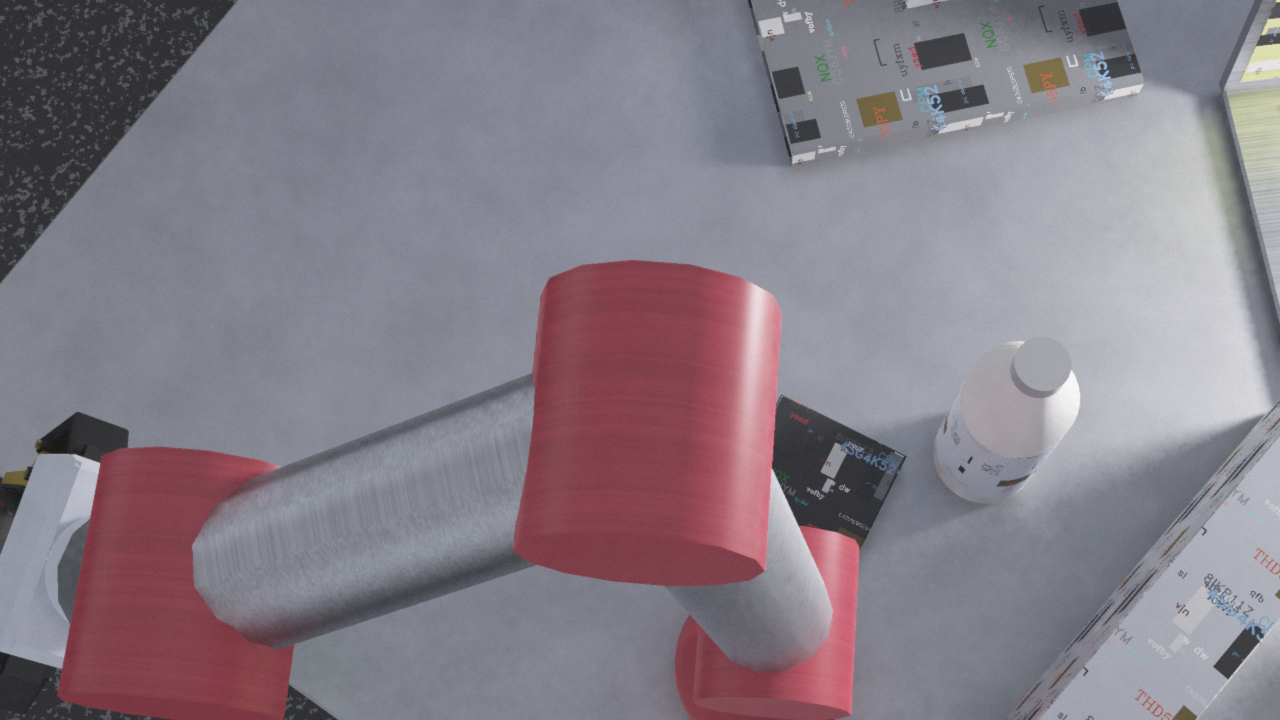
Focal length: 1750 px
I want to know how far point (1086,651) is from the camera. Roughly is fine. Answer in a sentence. The distance from the camera to point (1086,651) is 36 in.
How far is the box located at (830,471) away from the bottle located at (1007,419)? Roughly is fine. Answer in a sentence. Measured in 3D, the distance from the box located at (830,471) to the bottle located at (1007,419) is 6 in.
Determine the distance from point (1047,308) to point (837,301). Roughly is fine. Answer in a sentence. Measured in 3D, the distance from point (1047,308) to point (837,301) is 5 in.
